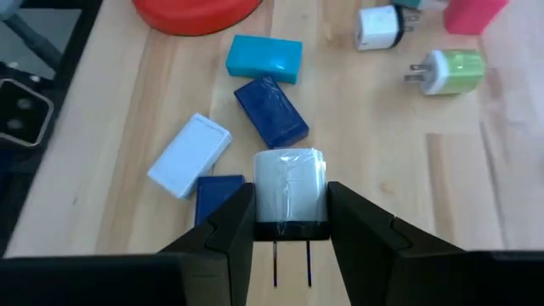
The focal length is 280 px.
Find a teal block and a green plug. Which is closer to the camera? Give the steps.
Teal block: at (264, 58), depth ≈ 23.7 cm
Green plug: at (450, 70), depth ≈ 20.3 cm
Depths: 20.3 < 23.7
Closer: green plug
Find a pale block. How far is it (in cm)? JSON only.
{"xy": [189, 155], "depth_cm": 21.2}
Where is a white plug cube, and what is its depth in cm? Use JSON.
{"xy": [290, 184], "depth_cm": 10.0}
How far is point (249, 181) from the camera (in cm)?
21.7
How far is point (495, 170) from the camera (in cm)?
20.5
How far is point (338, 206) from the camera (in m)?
0.089
